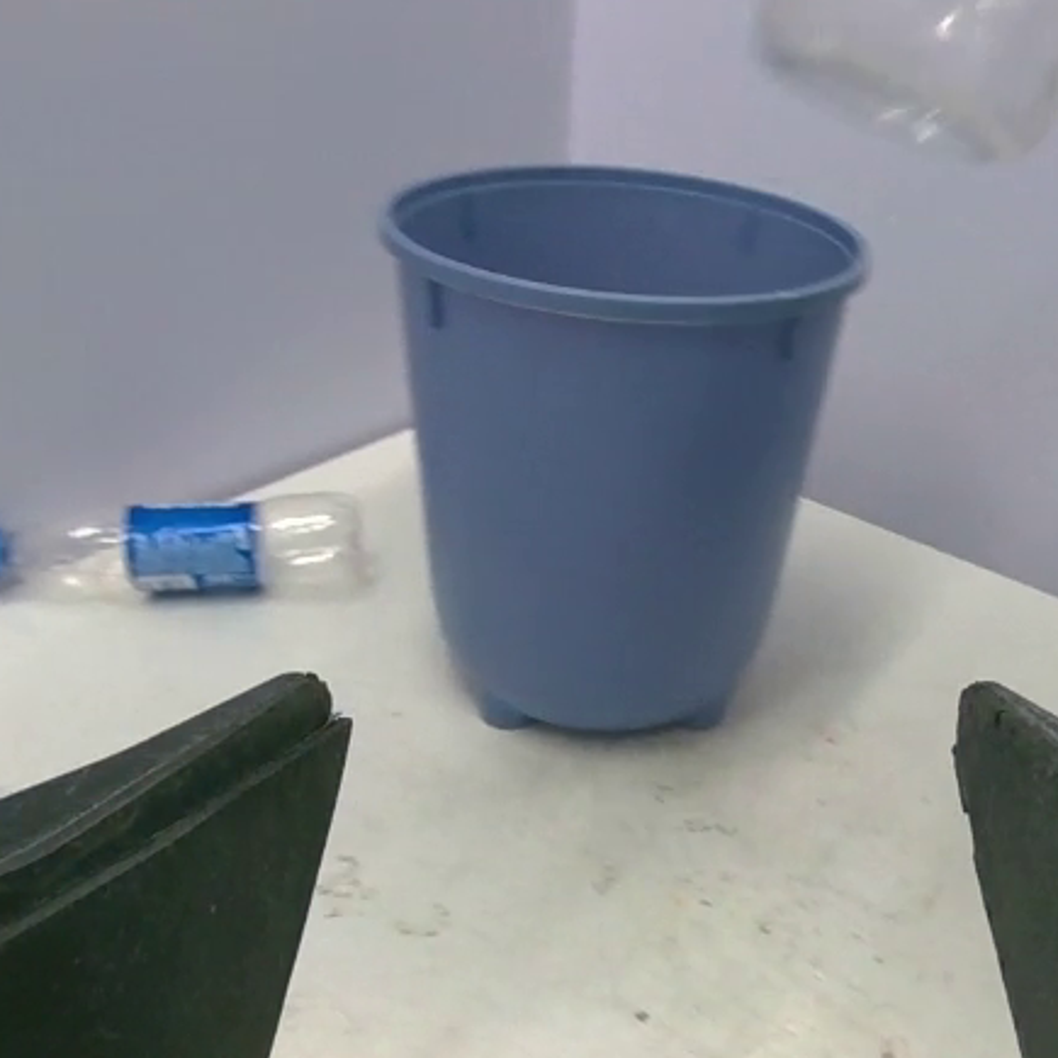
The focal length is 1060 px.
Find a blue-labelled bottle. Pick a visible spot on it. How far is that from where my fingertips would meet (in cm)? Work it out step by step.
Where the fingertips would meet: pixel (641, 699), depth: about 14.9 cm
Blue-labelled bottle: pixel (278, 543), depth: about 68.3 cm
Forward = object depth - fingertip depth = 68.3 - 14.9 = 53.4 cm
Right of the fingertips: about -25.4 cm
Down from the fingertips: about -4.0 cm
Distance = sqrt(forward^2 + right^2 + down^2) = sqrt(53.4^2 + (-25.4)^2 + (-4.0)^2) = 59.3 cm
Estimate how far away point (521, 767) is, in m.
0.583
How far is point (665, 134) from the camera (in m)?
0.896
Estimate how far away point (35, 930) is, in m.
0.080
